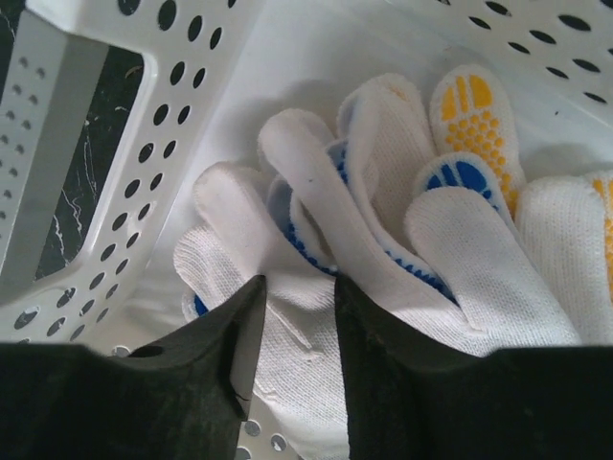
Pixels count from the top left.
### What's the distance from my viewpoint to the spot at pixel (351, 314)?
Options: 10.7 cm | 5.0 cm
10.7 cm

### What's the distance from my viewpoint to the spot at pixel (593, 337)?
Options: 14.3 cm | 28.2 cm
14.3 cm

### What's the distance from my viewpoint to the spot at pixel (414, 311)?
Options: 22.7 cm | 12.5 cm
12.5 cm

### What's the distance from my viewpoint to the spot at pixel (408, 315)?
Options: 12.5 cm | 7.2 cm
12.5 cm

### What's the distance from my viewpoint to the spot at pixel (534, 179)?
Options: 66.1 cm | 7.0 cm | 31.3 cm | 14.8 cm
14.8 cm

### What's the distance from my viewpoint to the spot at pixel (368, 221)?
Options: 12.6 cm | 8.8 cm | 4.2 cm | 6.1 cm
12.6 cm

